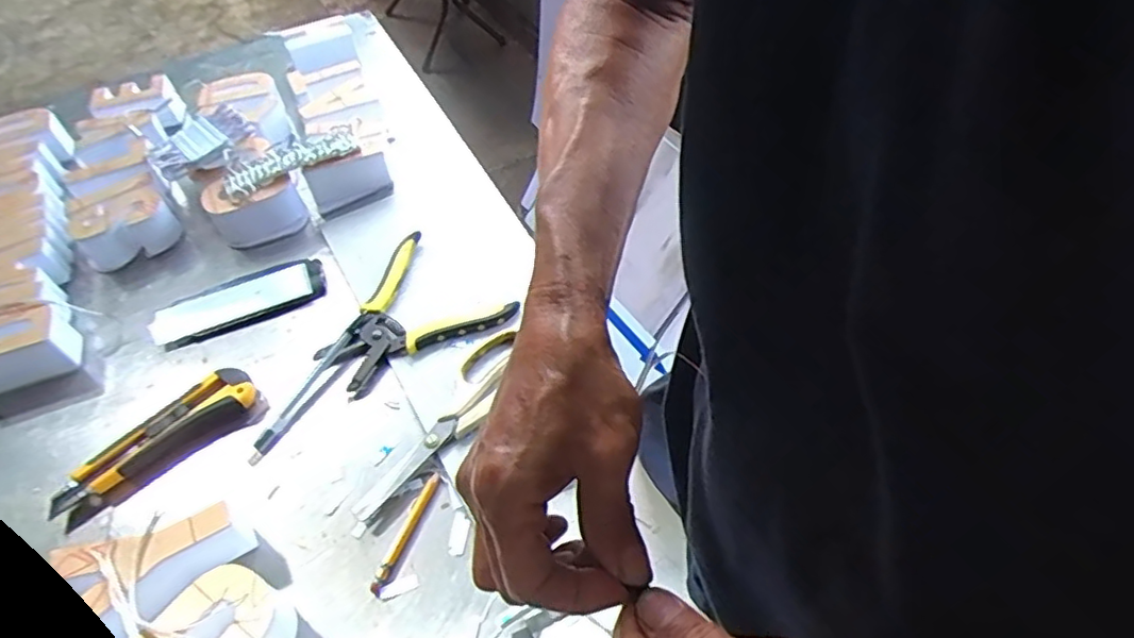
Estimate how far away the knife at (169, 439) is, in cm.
52.0
